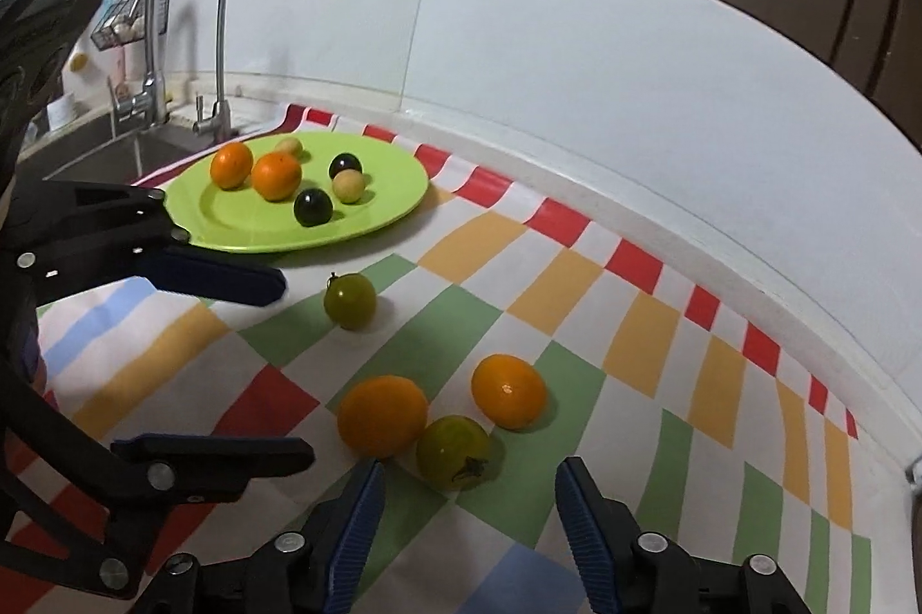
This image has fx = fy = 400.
[request] Would it be correct to say the faucet located at (219, 121) sits farther from the lens than the orange located at (509, 392)?
[reply] yes
[request] Is it false or true that the faucet located at (219, 121) lies on the side of the green fruit located at (451, 452) opposite the right?
[reply] true
[request] If fog creeps into the image from the bottom edge, which of the faucet located at (219, 121) or the orange located at (509, 392) is swallowed first?
[reply] the orange
[request] Suppose the green fruit located at (451, 452) gets towed away from the faucet located at (219, 121). Which side of the green fruit located at (451, 452) is at the back, right or left?
[reply] left
[request] Making a collage where they overlap and the real depth order is kept, which of the faucet located at (219, 121) or the orange located at (509, 392) goes in front?
[reply] the orange
[request] Would shoving the green plate located at (223, 220) rightward bring it closer to the middle of the picture?
[reply] yes
